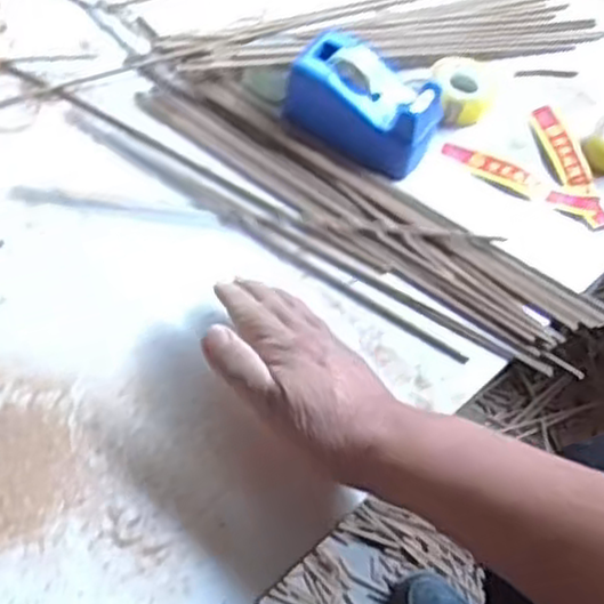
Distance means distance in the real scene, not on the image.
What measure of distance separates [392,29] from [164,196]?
251 mm

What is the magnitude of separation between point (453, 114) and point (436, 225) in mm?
99

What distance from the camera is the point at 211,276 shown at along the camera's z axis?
1.730 ft

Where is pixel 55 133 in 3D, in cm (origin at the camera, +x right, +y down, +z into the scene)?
(-16.9, -11.4, 58.0)

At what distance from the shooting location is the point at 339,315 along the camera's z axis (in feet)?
1.722

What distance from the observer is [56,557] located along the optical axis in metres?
0.415

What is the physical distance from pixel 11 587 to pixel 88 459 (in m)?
0.077

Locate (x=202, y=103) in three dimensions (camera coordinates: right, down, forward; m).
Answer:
(-0.071, -0.136, 0.601)

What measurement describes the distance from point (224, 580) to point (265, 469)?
6.3cm

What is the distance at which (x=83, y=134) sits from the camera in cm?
58.2

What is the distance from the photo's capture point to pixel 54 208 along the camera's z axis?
543 millimetres

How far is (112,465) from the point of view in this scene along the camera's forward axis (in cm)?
44.7

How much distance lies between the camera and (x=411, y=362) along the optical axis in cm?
50.8

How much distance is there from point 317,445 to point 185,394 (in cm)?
10.5

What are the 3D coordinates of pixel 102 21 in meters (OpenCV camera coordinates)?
(-0.151, -0.208, 0.644)

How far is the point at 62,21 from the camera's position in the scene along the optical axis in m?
0.641

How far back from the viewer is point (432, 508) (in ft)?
1.234
